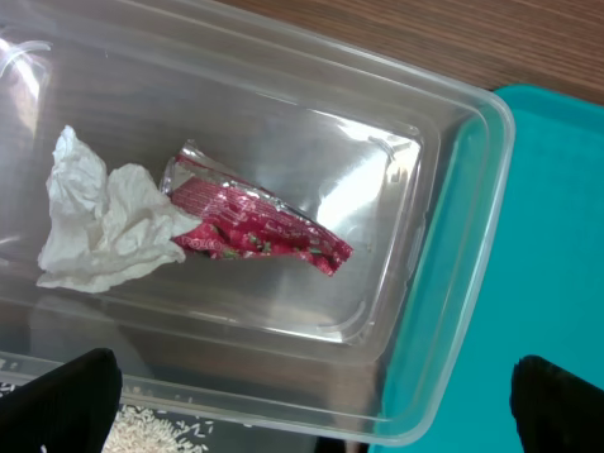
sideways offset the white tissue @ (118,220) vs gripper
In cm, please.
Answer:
11.6 cm to the left
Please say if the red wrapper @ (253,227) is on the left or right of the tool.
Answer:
left
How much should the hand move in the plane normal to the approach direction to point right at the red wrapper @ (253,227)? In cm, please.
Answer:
4.0 cm to the left, 4.2 cm down
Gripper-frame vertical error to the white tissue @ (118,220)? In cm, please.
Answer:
3.0 cm down
